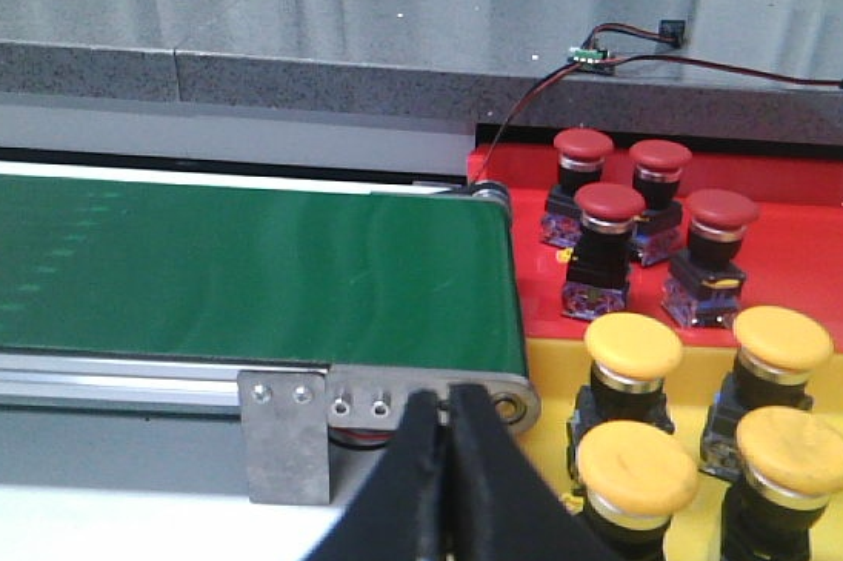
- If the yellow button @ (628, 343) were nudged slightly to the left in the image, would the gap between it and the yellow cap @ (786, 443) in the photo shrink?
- No
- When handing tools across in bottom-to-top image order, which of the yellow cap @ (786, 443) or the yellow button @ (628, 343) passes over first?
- The yellow cap
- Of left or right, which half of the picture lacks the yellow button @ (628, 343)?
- Left
